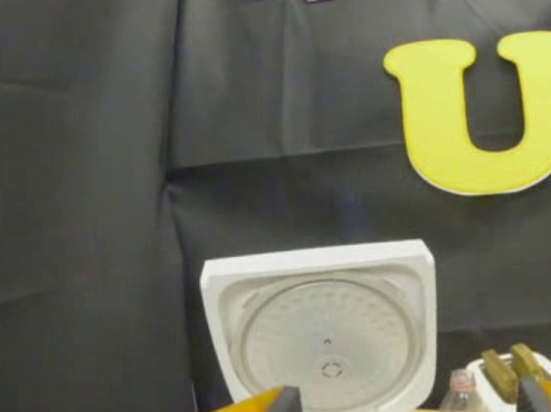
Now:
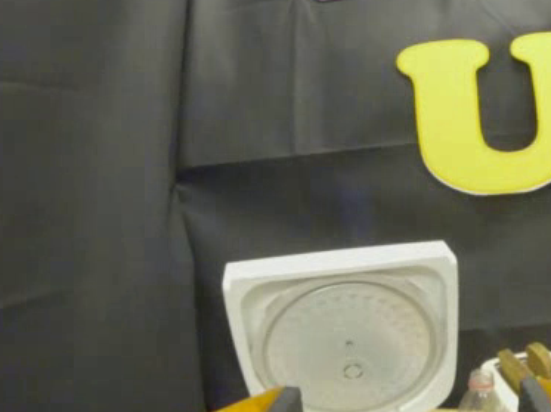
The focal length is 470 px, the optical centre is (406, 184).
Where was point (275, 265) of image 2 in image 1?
[252, 262]
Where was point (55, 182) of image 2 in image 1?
[46, 181]
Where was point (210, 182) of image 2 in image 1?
[200, 182]
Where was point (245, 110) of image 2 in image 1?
[235, 110]
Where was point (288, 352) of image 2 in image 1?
[267, 349]
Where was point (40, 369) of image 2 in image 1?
[30, 366]
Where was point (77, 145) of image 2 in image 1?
[68, 145]
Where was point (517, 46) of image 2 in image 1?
[504, 45]
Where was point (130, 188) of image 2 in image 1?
[121, 188]
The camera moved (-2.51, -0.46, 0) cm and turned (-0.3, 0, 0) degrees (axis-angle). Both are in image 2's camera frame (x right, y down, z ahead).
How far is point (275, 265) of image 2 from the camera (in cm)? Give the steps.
Match in image 1: (252, 262)
Lens distortion: too large to triangulate
Estimated depth: about 47.3 cm
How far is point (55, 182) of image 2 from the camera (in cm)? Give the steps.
Match in image 1: (46, 181)
Lens distortion: too large to triangulate
Estimated depth: about 66.9 cm
